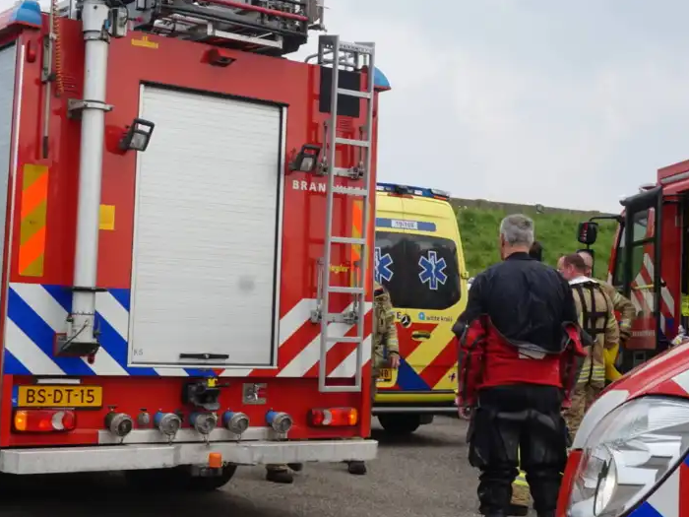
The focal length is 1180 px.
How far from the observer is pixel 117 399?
6.66 meters

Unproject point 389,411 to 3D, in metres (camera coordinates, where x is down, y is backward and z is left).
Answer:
(1.50, -11.63, -0.44)

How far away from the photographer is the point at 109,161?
6607 millimetres

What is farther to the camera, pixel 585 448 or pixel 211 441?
pixel 211 441

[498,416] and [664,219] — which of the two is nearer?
[498,416]

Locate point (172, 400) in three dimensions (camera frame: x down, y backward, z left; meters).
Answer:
(0.83, -6.88, 1.00)

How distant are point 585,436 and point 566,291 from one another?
3.01 m

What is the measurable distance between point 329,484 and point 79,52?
4128 millimetres

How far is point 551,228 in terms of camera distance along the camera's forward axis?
93.1ft

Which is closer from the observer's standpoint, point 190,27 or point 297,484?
point 190,27

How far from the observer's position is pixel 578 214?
99.1 feet

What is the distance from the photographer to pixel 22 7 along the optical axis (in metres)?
6.47

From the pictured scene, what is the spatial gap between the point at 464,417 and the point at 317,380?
1419 mm

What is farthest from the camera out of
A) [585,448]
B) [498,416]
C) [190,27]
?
[190,27]

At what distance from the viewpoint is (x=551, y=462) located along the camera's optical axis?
19.9 ft

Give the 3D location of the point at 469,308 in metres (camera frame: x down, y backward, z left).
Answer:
(0.26, -6.12, -0.64)

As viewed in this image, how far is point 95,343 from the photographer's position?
21.1 ft

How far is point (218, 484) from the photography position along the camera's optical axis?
850 cm

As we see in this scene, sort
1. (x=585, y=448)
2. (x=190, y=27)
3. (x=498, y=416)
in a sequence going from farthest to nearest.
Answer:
1. (x=190, y=27)
2. (x=498, y=416)
3. (x=585, y=448)

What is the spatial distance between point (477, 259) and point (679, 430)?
22.6 meters

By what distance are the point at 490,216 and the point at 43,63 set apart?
2242 centimetres

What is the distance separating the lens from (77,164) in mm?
6569

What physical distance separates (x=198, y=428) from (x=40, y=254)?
134 centimetres
